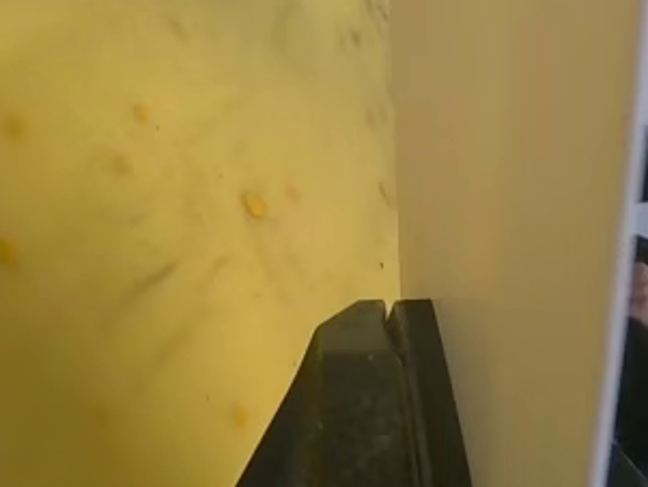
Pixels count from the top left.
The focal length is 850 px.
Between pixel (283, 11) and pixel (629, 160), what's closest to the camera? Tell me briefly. Should be pixel (629, 160).
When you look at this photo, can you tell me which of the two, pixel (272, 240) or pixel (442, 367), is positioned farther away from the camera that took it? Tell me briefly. I'd go with pixel (272, 240).
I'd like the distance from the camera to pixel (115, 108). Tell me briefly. Around 0.164 m.
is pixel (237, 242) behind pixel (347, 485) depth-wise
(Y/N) Y
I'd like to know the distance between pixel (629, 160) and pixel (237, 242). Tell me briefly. Estimated: 0.139 m.
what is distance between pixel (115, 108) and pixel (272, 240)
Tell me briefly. They're about 0.048 m apart.
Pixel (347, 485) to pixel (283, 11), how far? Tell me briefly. roughly 0.202 m
